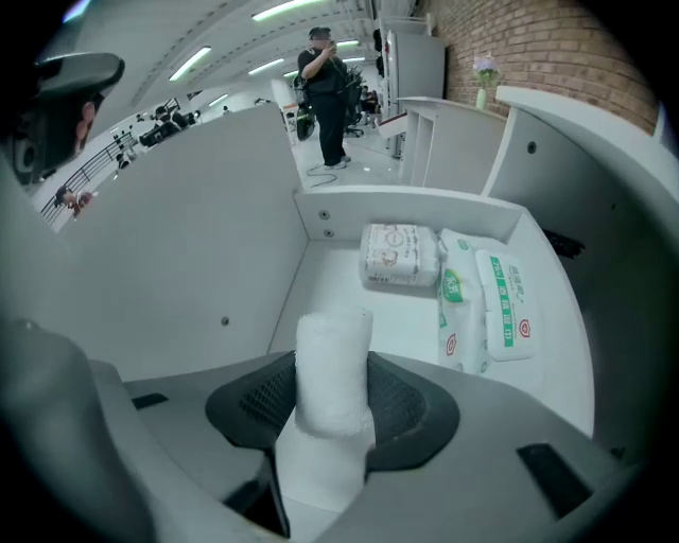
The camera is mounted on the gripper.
<question>What distance separates the drawer floor at (x=350, y=287) from the camera? Tell me briefly.</question>
<answer>Somewhere near 19.2 centimeters.</answer>
<question>distance from camera to point (x=242, y=184)? Tell me briefly.</question>
<answer>About 10.8 centimeters from the camera.</answer>
<question>closer one? point (x=310, y=268) / point (x=265, y=333)
Tell me briefly.</question>
<answer>Point (x=265, y=333), by the look of it.</answer>
<question>How far off is the small tissue pack at (x=400, y=256) from whoever took this picture? Tell me briefly.</question>
<answer>Estimated at 15.6 centimeters.</answer>
<question>Please tell me the depth of point (x=430, y=321) as seen from the camera. Answer in a sentence.</question>
<answer>Point (x=430, y=321) sits about 15.4 centimeters away.</answer>
<question>I'd like the distance from the camera to point (x=378, y=141). Tell me briefly.</question>
<answer>About 224.5 centimeters from the camera.</answer>
<question>Point (x=242, y=184) to the drawer floor at (x=350, y=287), how far? Answer in a sentence.</question>
<answer>It's about 15.3 centimeters.</answer>
<question>Are the camera and point (x=294, y=262) separated by more than 10 centimeters? Return a boolean.</question>
<answer>True</answer>
